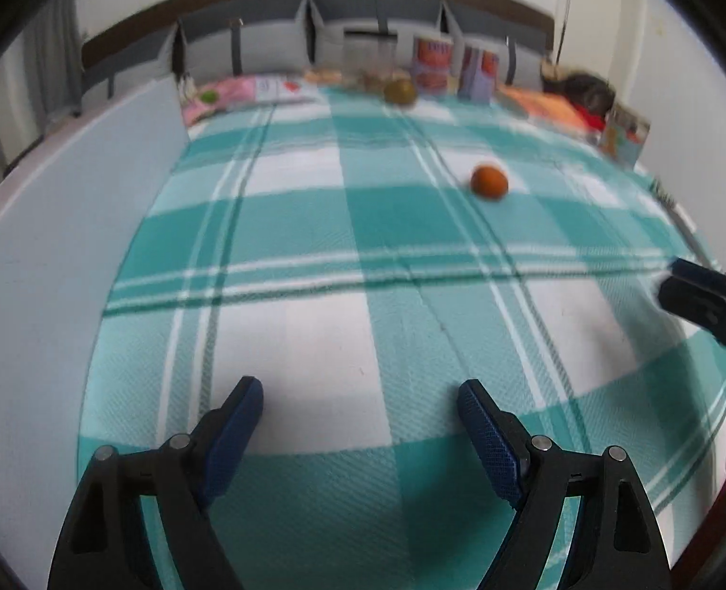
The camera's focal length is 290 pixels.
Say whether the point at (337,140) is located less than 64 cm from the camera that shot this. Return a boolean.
True
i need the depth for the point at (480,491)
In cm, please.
Its depth is about 9.0 cm.
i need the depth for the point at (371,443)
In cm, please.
10.3 cm or so.
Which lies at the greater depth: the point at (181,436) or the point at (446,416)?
The point at (446,416) is more distant.
